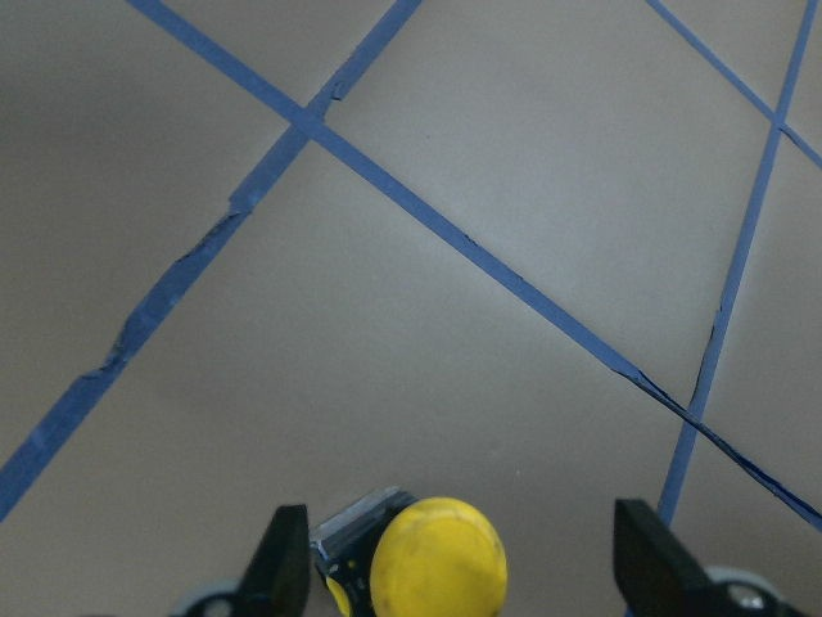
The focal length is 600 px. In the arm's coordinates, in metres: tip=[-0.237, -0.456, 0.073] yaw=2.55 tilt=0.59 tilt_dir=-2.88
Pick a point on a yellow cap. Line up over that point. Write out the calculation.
Yellow cap: pixel (438, 566)
Spot straight below the gripper: (418, 522)
Offset right in the image ~ 0.005 m
Offset up in the image ~ -0.012 m
Image right, in the arm's axes = (cos(yaw), sin(yaw)) = (cos(2.55), sin(2.55)) = (-0.830, 0.558)
Image up, in the arm's axes = (-sin(yaw), cos(yaw)) = (-0.558, -0.830)
Move = offset right * image right + offset up * image up = 0.005 * (-0.830, 0.558) + (-0.012) * (-0.558, -0.830) = (0.003, 0.013) m
Goal = tip + move = (-0.237, -0.456) + (0.003, 0.013) = (-0.234, -0.443) m
Distance to move = sqrt(0.003**2 + 0.013**2) = 0.013 m
Lined up to begin with (within 0.02 m)? 0.013 < 0.02, so yes
